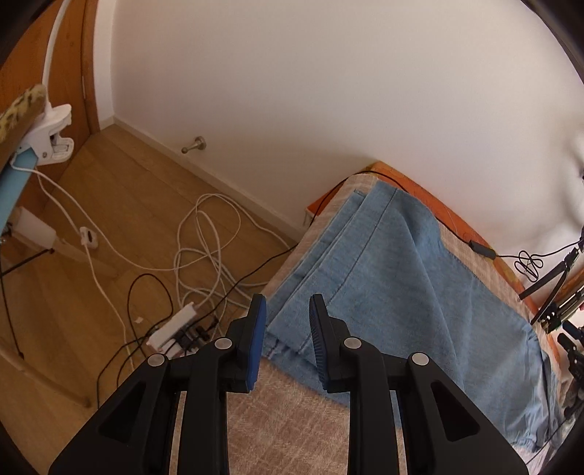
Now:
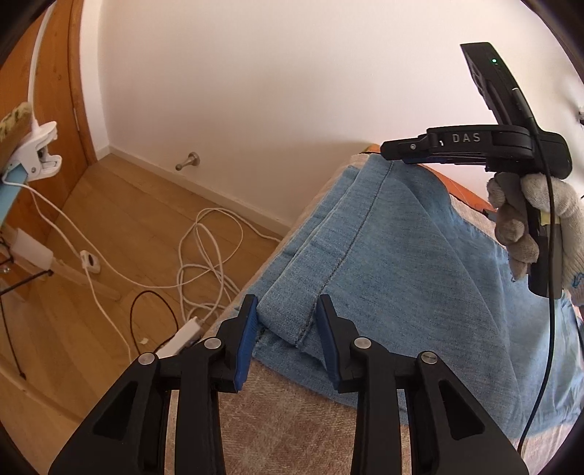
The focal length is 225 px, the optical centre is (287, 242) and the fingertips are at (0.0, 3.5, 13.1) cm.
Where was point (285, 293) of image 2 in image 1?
[294, 312]
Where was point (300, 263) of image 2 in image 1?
[308, 287]
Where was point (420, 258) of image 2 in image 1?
[404, 289]
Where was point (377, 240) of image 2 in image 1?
[371, 269]
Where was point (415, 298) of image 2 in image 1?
[394, 321]
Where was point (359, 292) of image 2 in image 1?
[351, 314]
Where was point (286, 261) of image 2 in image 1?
[296, 282]
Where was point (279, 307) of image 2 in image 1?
[288, 323]
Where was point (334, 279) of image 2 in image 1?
[333, 301]
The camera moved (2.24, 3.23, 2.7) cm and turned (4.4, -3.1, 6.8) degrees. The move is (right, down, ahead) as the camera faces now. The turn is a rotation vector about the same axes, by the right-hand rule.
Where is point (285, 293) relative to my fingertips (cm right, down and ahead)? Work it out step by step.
Match in image 1: (294, 312)
Lens distortion: too large to triangulate
Depth by eye ≈ 12.5 cm
Right of the camera = (x - centre x) · depth / focal length = (285 - 287) · 12.5 / 225 = -0.1 cm
Down from the camera = (y - centre y) · depth / focal length = (293 - 242) · 12.5 / 225 = 2.8 cm
Offset = (right, down, depth) - fingertips = (-0.1, 2.8, 12.5) - (0.0, 3.5, 13.1) = (-0.1, -0.7, -0.6) cm
If I closed now, would that point be between the fingertips? yes
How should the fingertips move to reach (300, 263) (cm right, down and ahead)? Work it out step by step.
Match in image 1: (308, 287)
Lens distortion: small
Without the rotation = (308, 287) rotated by (-4.4, 3.1, -6.8) degrees = (327, 302)
Shift in y = 302 - 263 = 39 px
Pixels from centre = 302 - 242 = 60 px
Depth = (focal length · move down - pixels from centre · move ahead) / shift = (225 · 3.23 - 60 · 2.7) / 39 = (726.75 - 162) / 39 = 564.75 / 39 = 14.5 cm
Right of the camera = (x - centre x) · depth / focal length = (300 - 287) · 14.5 / 225 = 0.8 cm
Down from the camera = (y - centre y) · depth / focal length = (263 - 242) · 14.5 / 225 = 1.4 cm
Offset = (right, down, depth) - fingertips = (0.8, 1.4, 14.5) - (0.0, 3.5, 13.1) = (0.8, -2.1, 1.4) cm
If I closed now, would that point be between the fingertips? no
